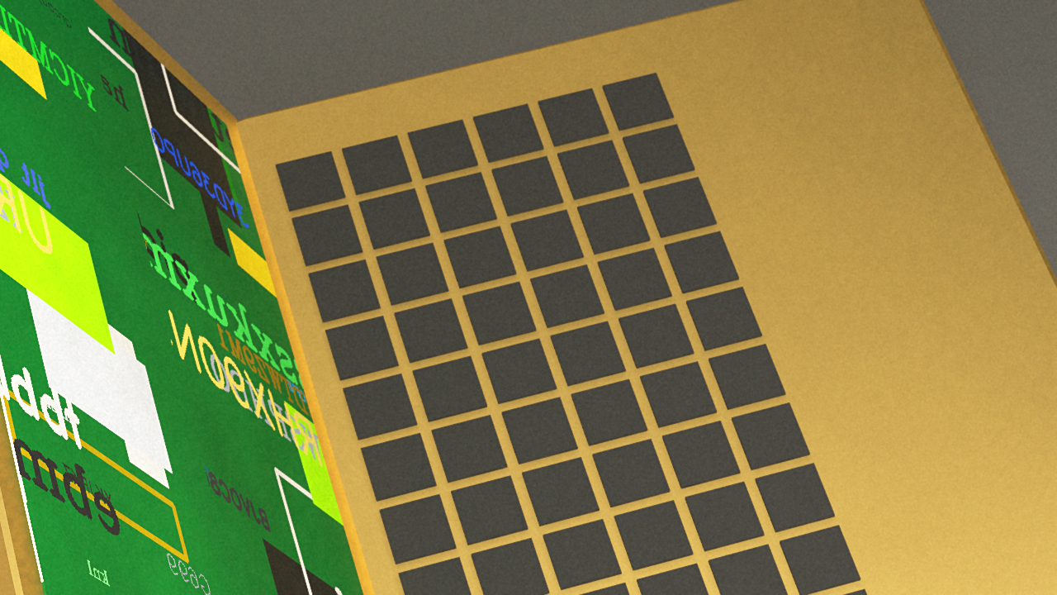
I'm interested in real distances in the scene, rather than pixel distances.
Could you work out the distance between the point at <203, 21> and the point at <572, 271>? roughly 146 mm
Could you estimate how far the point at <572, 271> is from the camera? roughly 751 mm
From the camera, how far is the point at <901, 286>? roughly 748 mm
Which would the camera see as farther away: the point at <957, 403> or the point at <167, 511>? the point at <957, 403>
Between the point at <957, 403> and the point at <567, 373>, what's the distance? roughly 102 mm
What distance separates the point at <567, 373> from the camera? roughly 733 mm
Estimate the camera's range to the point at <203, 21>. roughly 817 mm
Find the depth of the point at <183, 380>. roughly 642 mm
